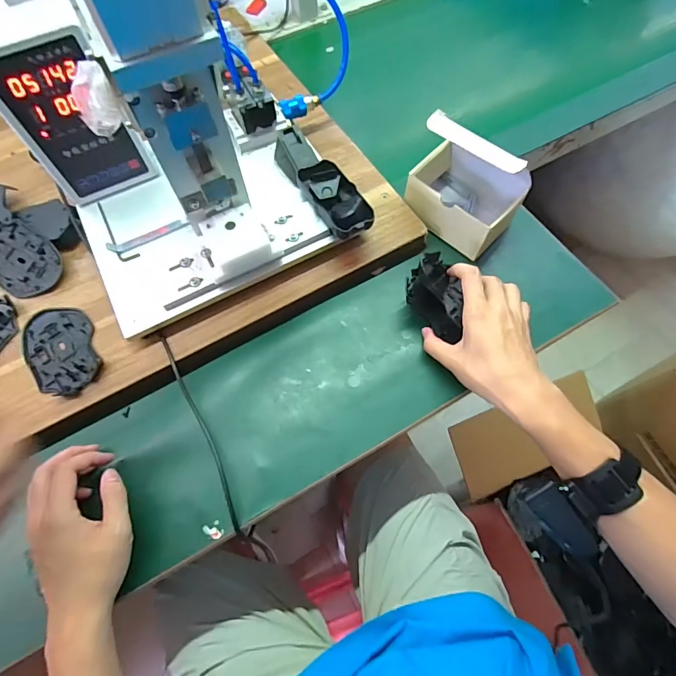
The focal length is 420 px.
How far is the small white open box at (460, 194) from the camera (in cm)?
49.7
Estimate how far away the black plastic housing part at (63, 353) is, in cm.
45.9
